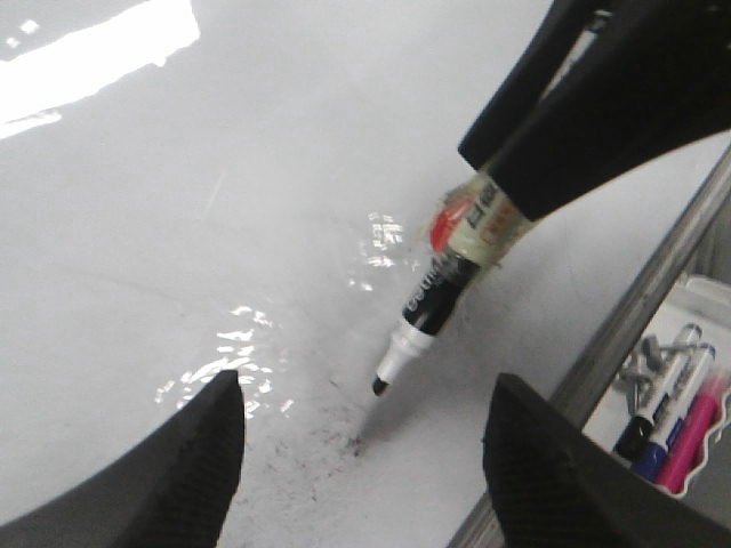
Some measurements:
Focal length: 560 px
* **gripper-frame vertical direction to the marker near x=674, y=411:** down
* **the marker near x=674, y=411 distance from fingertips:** 40.7 centimeters
